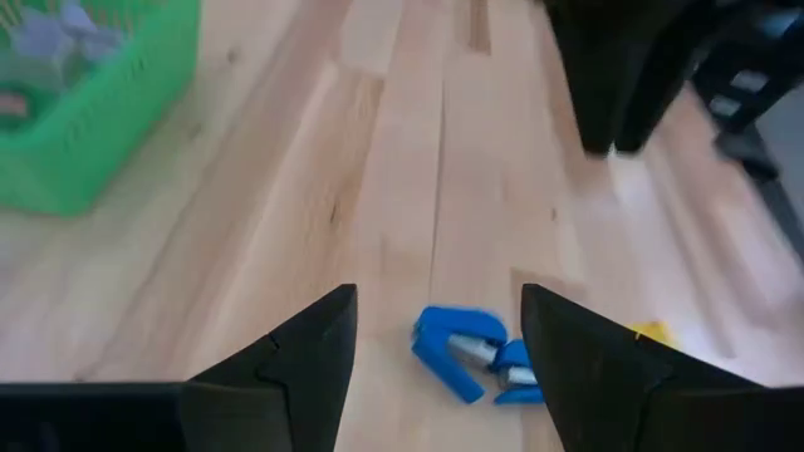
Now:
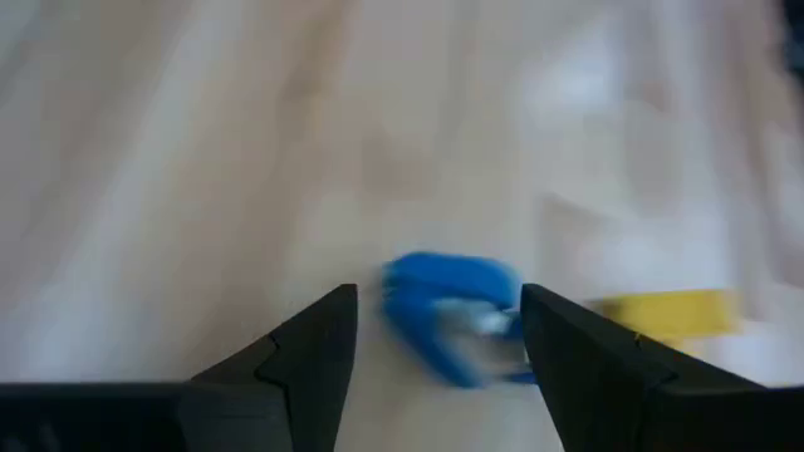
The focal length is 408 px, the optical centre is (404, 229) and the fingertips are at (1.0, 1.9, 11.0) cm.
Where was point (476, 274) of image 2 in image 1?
[473, 319]
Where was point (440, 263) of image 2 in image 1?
[447, 312]
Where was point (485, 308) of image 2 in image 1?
[482, 344]
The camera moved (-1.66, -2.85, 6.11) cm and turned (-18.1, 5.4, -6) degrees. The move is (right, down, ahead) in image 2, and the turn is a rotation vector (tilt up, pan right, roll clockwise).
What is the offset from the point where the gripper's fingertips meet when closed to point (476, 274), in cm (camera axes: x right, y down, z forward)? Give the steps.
Same point in image 1: (473, 319)
Lens distortion: small
With the camera's turn undone = (473, 319) rotated by (18.1, -5.4, 6) degrees = (430, 193)
Disparity in y = 193 − 274 = -81 px
Pixels from centre = 193 − 229 = -36 px
Depth = (focal length × move down − pixels from centre × move ahead) / disparity = (408 × (-2.85) − (-36) × 6.11) / (-81) = (-1162.8 − (-219.96)) / (-81) = -942.84 / (-81) = 11.6 cm
Right of the camera = (x − centre x) × depth / focal length = (476 − 404) × 11.6 / 408 = 2.0 cm
Down from the camera = (y − centre y) × depth / focal length = (274 − 229) × 11.6 / 408 = 1.3 cm
Offset = (right, down, depth) − fingertips = (2.0, 1.3, 11.6) − (1.0, 1.9, 11.0) = (1.0, -0.6, 0.6) cm
If I closed now, would that point be between the fingertips? maybe
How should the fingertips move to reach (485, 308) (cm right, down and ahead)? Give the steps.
Same point in image 1: (482, 344)
Lens distortion: small
With the camera's turn undone = (482, 344) rotated by (18.1, -5.4, 6) degrees = (435, 217)
Disparity in y = 217 − 308 = -91 px
Pixels from centre = 217 − 229 = -12 px
Depth = (focal length × move down − pixels from centre × move ahead) / disparity = (408 × (-2.85) − (-12) × 6.11) / (-91) = (-1162.8 − (-73.32)) / (-91) = -1089.48 / (-91) = 12.0 cm
Right of the camera = (x − centre x) × depth / focal length = (485 − 404) × 12.0 / 408 = 2.4 cm
Down from the camera = (y − centre y) × depth / focal length = (308 − 229) × 12.0 / 408 = 2.3 cm
Offset = (right, down, depth) − fingertips = (2.4, 2.3, 12.0) − (1.0, 1.9, 11.0) = (1.4, 0.4, 1.0) cm
If I closed now, would that point be between the fingertips? maybe
